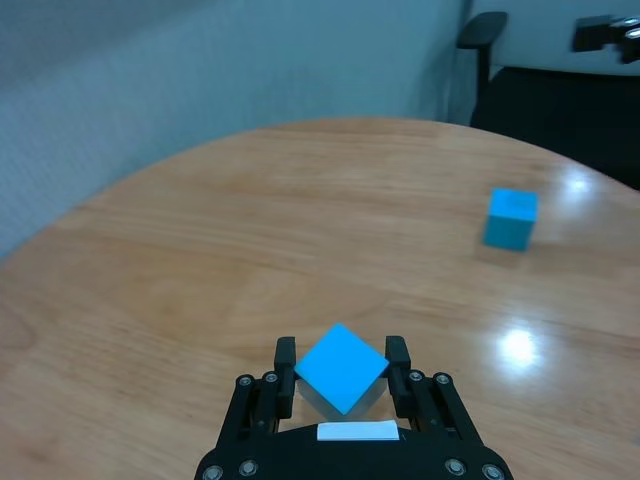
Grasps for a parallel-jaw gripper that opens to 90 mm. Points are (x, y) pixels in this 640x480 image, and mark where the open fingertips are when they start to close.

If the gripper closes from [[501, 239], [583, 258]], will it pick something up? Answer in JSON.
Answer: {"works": false, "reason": "finger_hits_object"}

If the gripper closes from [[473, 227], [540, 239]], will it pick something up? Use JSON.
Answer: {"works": true}

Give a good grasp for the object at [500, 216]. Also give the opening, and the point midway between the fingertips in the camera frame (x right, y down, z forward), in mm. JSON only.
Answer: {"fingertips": [[470, 221], [546, 234]], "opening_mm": 52, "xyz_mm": [142, -12, 289]}

